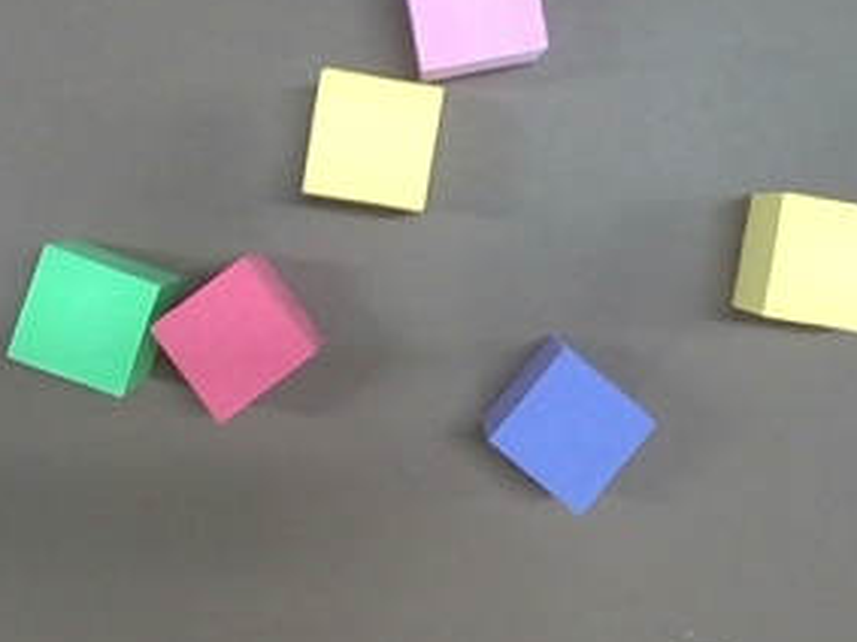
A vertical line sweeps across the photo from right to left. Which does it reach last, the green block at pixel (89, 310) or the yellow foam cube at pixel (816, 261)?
the green block
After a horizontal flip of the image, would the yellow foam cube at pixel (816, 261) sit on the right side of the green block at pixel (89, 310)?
no
